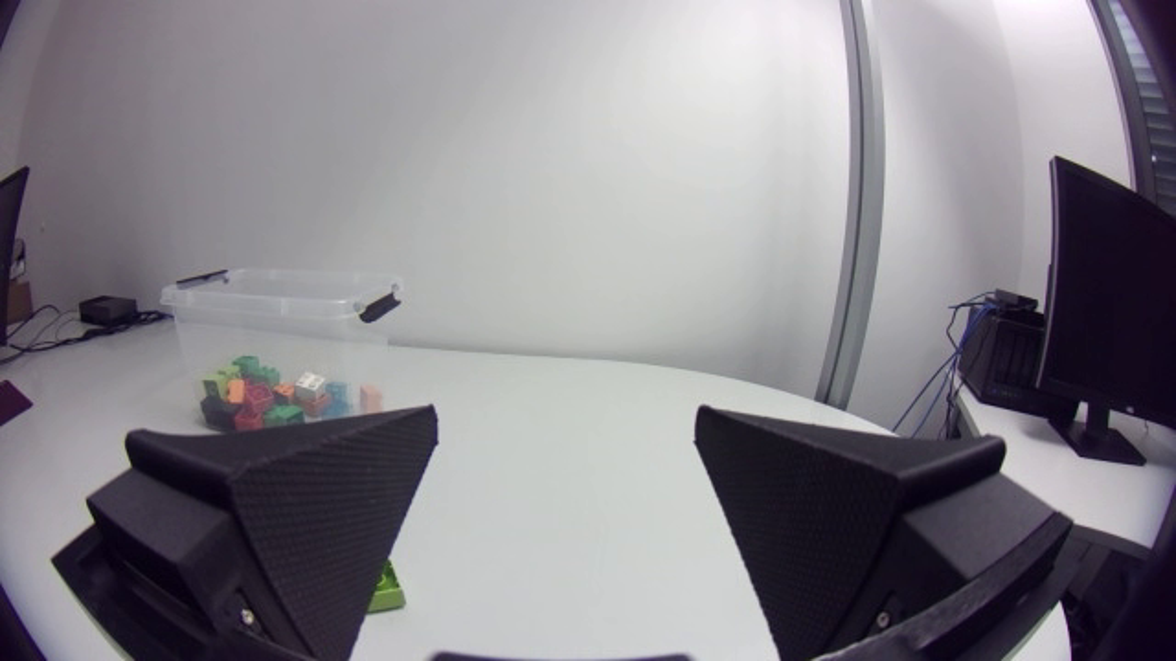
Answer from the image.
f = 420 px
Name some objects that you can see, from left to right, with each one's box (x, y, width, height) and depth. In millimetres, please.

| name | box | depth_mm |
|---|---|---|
| clear plastic container | [162, 268, 240, 163] | 337 |
| red toy block | [233, 408, 32, 23] | 360 |
| red toy block | [244, 384, 30, 31] | 354 |
| green plastic block | [263, 404, 42, 24] | 361 |
| white toy block | [294, 371, 31, 31] | 354 |
| red toy block | [360, 384, 22, 29] | 448 |
| green plastic block | [368, 560, 38, 53] | 208 |

